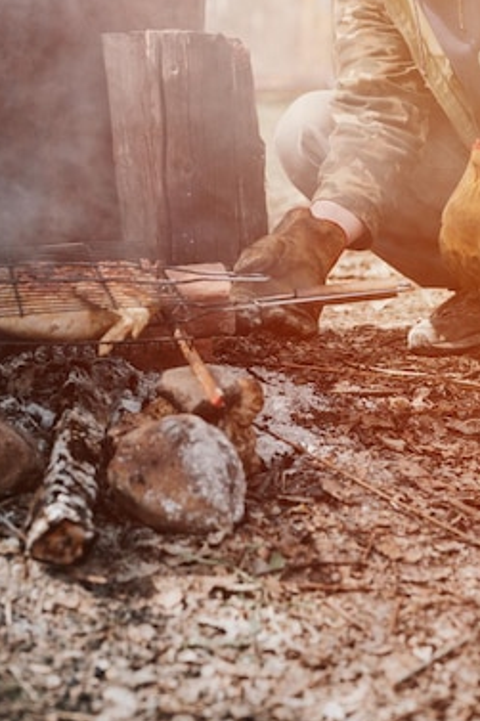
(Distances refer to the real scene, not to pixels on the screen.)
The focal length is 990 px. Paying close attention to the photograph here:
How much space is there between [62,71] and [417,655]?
281 centimetres

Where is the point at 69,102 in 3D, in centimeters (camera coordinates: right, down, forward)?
(-68, -103, 387)

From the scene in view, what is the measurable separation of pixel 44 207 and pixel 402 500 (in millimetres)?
2167

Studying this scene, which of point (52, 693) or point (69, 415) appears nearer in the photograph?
point (52, 693)

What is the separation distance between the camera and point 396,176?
3.40 meters

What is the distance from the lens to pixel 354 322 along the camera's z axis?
4.03m

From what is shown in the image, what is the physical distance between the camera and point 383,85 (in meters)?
3.46

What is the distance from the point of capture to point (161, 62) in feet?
10.7

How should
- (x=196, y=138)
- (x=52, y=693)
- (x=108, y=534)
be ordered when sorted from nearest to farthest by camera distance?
(x=52, y=693), (x=108, y=534), (x=196, y=138)

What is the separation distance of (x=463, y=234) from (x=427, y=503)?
911 mm

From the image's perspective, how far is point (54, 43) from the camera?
12.5ft

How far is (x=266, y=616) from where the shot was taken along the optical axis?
193 centimetres

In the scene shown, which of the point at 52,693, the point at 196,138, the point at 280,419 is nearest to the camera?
the point at 52,693

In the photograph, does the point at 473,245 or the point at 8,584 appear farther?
the point at 473,245

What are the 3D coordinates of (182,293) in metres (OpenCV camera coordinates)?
(-0.16, -0.19, 2.76)

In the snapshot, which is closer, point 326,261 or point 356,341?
point 326,261

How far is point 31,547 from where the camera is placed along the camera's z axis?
1977mm

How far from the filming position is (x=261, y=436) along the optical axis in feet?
8.77

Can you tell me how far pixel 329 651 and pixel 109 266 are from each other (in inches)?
59.1

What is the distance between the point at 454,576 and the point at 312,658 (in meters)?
0.42

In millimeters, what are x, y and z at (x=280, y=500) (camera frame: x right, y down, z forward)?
(94, 325, 2350)

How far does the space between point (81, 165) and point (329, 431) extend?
1.78 metres

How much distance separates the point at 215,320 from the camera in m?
2.75
